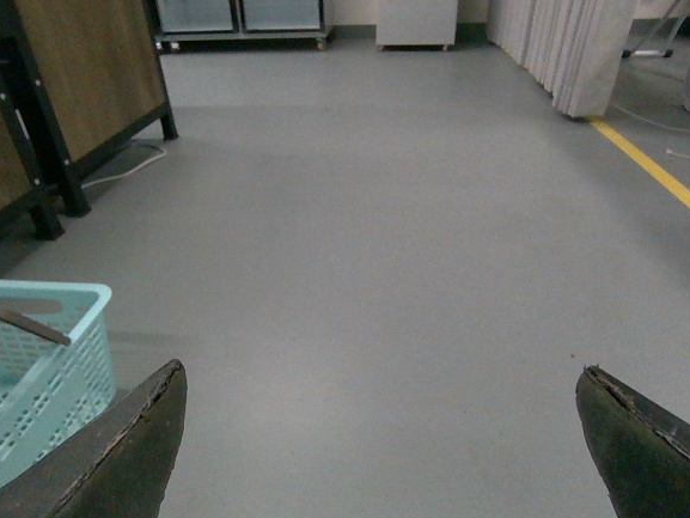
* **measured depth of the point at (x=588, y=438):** 94 millimeters.
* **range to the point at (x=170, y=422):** 88 millimeters.
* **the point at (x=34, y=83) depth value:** 1133 millimeters.
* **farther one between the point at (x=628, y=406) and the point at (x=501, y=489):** The point at (x=501, y=489).
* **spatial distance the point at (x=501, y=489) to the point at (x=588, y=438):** 629 millimeters.
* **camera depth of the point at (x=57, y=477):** 65 millimeters.
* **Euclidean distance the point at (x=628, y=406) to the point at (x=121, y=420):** 87 millimeters.
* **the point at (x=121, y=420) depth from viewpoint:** 76 millimeters.
